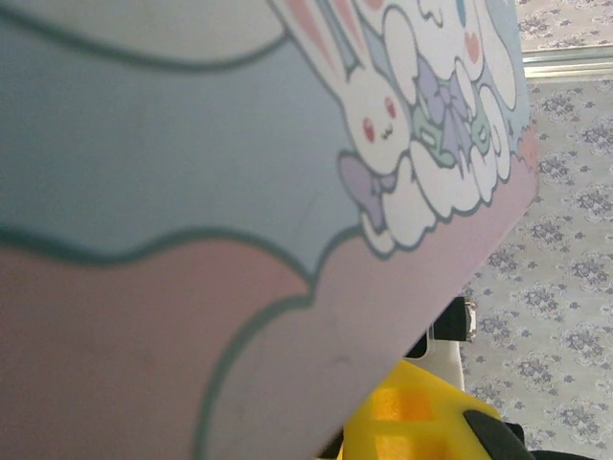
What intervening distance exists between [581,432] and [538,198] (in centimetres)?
37.4

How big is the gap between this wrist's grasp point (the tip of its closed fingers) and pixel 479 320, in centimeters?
63.9

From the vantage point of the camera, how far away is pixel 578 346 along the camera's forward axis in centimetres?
58.9

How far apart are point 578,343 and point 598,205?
0.228m

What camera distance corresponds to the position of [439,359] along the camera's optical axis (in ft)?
0.636

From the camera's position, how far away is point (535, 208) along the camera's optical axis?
651mm

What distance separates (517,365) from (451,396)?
0.661 metres

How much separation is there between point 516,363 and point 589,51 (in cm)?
54.3

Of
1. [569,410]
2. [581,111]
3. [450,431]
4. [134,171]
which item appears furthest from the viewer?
[581,111]

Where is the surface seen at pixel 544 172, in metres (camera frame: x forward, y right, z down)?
(0.656, 0.411, -0.101)

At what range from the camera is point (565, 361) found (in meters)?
0.591

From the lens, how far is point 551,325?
0.609 meters

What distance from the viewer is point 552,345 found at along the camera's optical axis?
1.979 ft

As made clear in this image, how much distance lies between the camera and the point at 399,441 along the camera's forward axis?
2.26 inches

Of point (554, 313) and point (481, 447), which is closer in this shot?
point (481, 447)

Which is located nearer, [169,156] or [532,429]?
[169,156]

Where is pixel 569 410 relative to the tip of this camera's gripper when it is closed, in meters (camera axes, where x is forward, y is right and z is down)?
(0.485, 0.400, 0.245)

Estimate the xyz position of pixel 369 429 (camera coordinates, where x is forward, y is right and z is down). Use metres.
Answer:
(0.058, 0.009, 0.031)

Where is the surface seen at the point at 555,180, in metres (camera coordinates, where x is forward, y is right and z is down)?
(0.647, 0.424, -0.087)

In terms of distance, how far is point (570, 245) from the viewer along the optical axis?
2.036 ft

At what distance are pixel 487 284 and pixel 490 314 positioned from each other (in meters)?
0.053

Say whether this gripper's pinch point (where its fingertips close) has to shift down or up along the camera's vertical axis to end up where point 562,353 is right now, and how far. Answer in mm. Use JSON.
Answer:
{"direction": "down", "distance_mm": 161}

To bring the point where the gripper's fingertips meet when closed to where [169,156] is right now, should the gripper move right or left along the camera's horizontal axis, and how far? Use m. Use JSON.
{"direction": "left", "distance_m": 0.016}

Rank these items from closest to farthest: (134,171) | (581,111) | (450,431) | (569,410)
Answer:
(134,171)
(450,431)
(569,410)
(581,111)

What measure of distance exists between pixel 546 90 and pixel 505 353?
1.561 feet

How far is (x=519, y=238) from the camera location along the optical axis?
65.2cm
